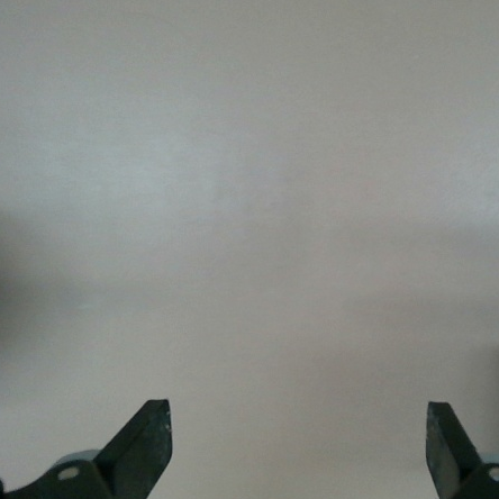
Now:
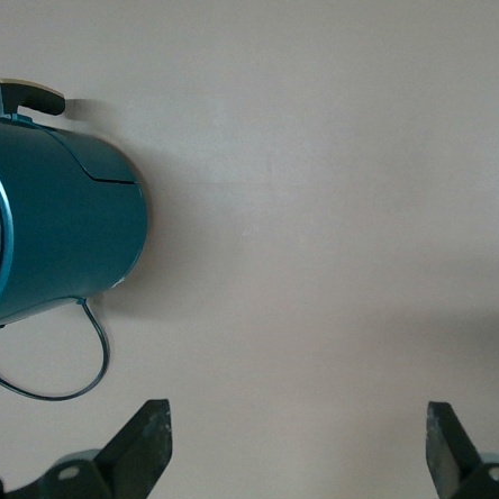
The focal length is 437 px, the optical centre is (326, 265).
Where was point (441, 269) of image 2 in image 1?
[319, 353]
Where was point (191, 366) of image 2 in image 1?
[20, 460]
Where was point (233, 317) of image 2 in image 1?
[71, 402]
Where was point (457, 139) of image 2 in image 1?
[340, 205]
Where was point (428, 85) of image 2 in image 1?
[307, 140]
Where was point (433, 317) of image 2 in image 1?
[310, 408]
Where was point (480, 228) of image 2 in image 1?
[365, 309]
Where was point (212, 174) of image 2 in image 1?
[43, 233]
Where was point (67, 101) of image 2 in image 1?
out of view
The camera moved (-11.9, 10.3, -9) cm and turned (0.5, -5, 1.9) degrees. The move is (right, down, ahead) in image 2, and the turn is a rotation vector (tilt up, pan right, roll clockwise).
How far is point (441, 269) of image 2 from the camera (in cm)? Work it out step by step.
Match in image 1: (319, 353)
Lens distortion: small
With the camera's turn undone = (319, 353) rotated by (-0.5, 5, -1.9) degrees = (360, 357)
Disparity in y = 357 - 269 = 88 px
Pixels from centre = 357 - 265 = 92 px
Depth = (focal length · move down - pixels from centre · move ahead) / disparity = (437 · 10.3 - 92 · (-9)) / 88 = (4501.1 - (-828)) / 88 = 5329.1 / 88 = 60.6 cm
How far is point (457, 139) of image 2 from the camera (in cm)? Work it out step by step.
Match in image 1: (340, 205)
Lens distortion: small
With the camera's turn undone = (340, 205) rotated by (-0.5, 5, -1.9) degrees = (376, 207)
Disparity in x = 376 - 457 = -81 px
Pixels from centre = 376 - 326 = 50 px
Depth = (focal length · move right - pixels from centre · move ahead) / disparity = (437 · (-11.9) - 50 · (-9)) / (-81) = (-5200.3 - (-450)) / (-81) = -4750.3 / (-81) = 58.6 cm
